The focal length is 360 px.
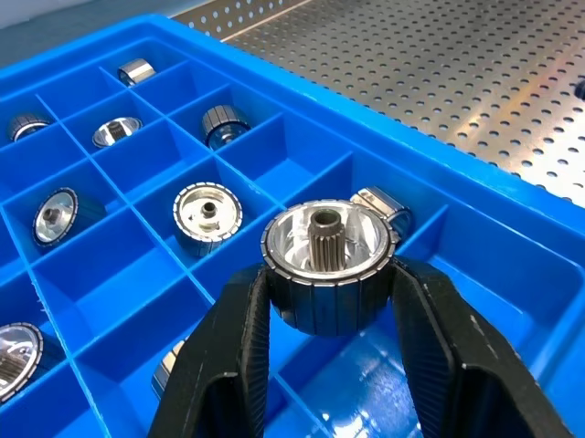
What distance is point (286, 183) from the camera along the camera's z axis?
211 mm

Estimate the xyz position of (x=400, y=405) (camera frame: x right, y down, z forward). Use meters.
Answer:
(0.042, 0.072, 0.139)

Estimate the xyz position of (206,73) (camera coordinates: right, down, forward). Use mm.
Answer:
(-59, -102, 242)

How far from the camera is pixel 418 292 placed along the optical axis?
0.248 ft

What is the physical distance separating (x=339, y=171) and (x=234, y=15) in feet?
1.09

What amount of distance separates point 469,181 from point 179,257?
5.52 inches

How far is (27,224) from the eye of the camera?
0.19 metres

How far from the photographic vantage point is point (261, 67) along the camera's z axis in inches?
8.04

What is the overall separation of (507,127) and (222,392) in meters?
0.28

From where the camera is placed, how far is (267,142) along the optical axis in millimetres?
207

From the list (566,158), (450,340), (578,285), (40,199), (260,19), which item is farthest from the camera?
(260,19)

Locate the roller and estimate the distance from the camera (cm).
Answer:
(326,266), 9.3 cm

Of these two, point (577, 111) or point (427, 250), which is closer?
point (427, 250)

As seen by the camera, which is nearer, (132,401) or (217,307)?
(217,307)

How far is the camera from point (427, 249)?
153mm

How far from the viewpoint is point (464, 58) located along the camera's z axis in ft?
1.05

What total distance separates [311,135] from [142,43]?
0.578ft

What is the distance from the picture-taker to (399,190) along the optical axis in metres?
0.16
